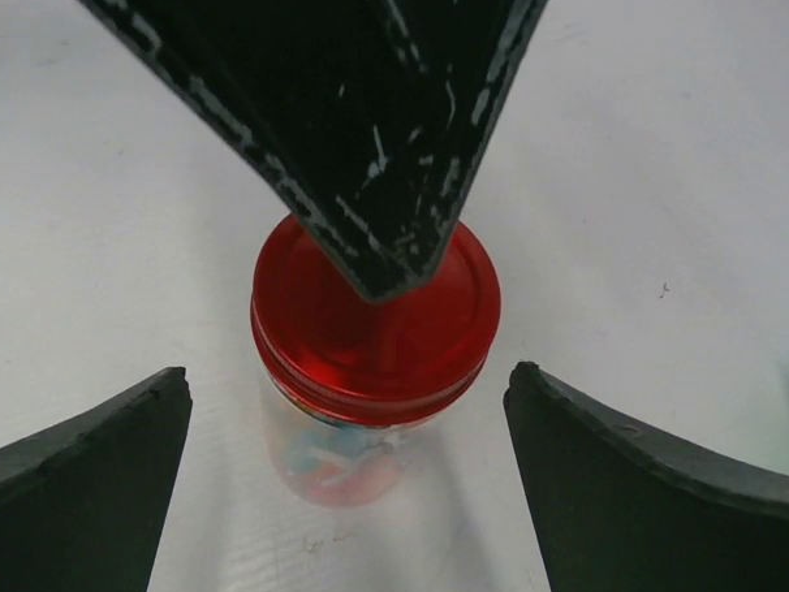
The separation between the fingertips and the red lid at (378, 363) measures 0.023 m.
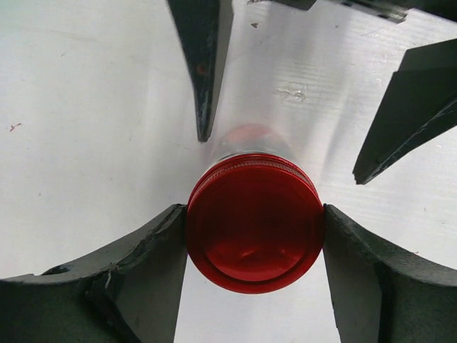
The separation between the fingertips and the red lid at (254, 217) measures 0.018 m.
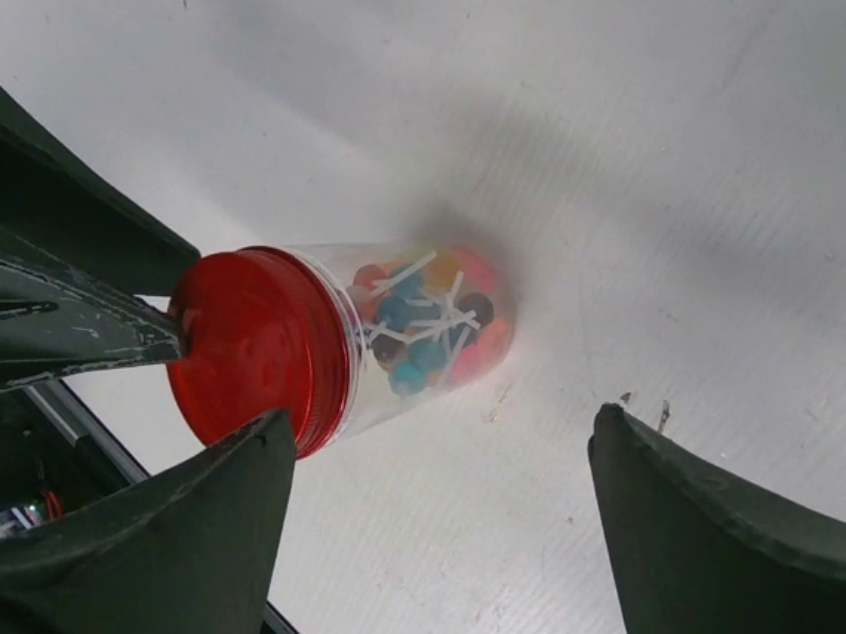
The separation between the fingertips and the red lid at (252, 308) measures 0.062 m.
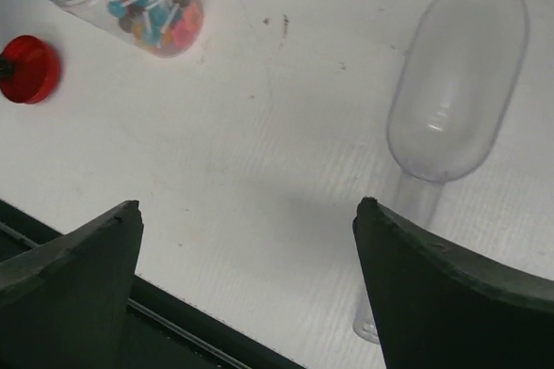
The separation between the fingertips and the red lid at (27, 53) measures 0.346 m.
